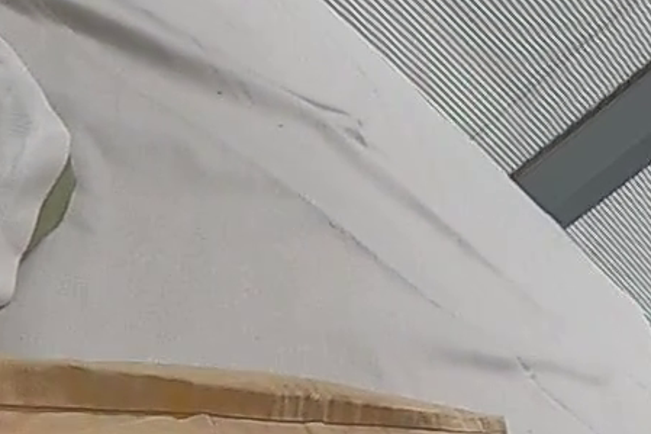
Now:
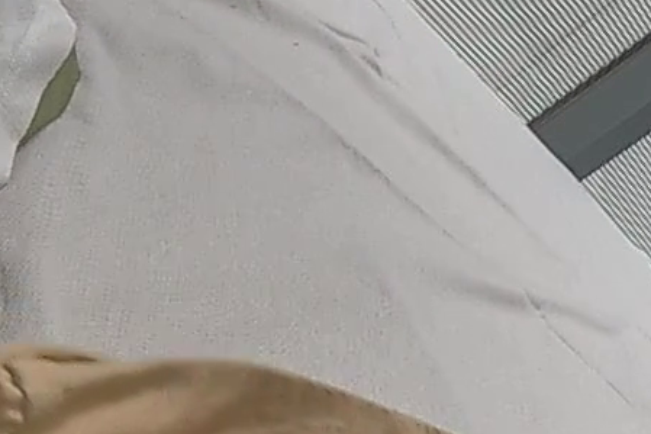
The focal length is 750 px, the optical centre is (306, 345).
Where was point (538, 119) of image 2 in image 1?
[522, 169]
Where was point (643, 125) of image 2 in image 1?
[628, 167]
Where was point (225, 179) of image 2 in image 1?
[219, 273]
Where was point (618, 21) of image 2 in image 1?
[596, 70]
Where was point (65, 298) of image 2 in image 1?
hidden
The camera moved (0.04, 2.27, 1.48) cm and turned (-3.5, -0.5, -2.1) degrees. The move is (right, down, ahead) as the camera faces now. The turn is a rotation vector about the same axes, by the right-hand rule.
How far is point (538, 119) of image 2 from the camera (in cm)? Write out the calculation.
In image 1: (522, 169)
Lens distortion: too large to triangulate
Estimated depth ≈ 144.9 cm
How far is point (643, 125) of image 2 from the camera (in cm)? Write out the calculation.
In image 1: (628, 167)
Lens distortion: too large to triangulate
Estimated depth ≈ 133.2 cm
